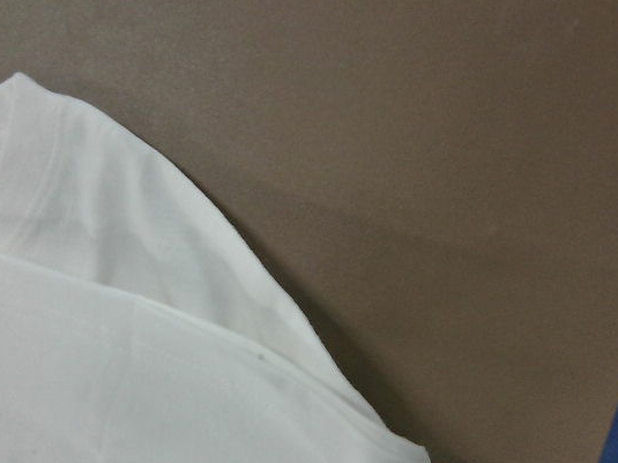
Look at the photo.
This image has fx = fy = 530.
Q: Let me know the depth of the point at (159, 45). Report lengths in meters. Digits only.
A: 0.212
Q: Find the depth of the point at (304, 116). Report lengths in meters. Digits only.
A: 0.198
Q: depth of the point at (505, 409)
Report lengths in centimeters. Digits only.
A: 17.6
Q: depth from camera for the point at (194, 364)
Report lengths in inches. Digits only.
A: 7.6
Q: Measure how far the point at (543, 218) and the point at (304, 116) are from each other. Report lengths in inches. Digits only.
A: 3.6
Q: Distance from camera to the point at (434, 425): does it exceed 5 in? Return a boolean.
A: true
